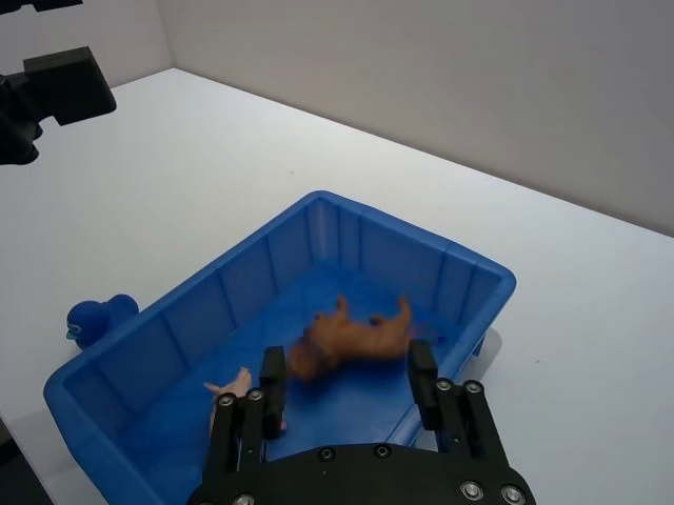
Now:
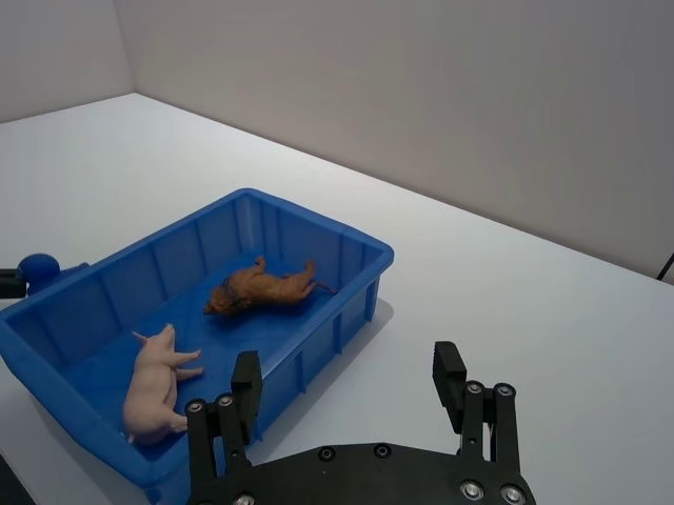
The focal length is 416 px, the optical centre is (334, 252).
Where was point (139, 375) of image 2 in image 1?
hidden
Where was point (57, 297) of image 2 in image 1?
[117, 345]
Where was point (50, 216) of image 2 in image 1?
[99, 219]
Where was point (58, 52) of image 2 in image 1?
[95, 27]
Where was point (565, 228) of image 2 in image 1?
out of view
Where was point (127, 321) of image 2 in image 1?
[194, 357]
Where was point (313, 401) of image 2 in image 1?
hidden
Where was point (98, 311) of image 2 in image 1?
[162, 353]
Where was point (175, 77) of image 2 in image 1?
[219, 49]
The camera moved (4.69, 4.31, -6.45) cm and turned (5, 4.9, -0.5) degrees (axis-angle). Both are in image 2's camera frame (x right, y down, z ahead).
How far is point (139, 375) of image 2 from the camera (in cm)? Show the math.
Match in image 1: hidden, so can't triangulate
Depth by eye ≈ 28.5 cm
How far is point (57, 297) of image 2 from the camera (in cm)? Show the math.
Match in image 1: (117, 345)
Lens distortion: small
Without the rotation = (117, 345) rotated by (-5, -4.9, 0.5) degrees = (62, 388)
Shift in y = 388 - 297 = 91 px
Pixels from centre = 388 - 252 = 136 px
Depth = (focal length · move down - pixels from centre · move ahead) / shift = (416 · 4.31 - 136 · (-6.45)) / 91 = (1792.96 - (-877.2)) / 91 = 2670.16 / 91 = 29.3 cm
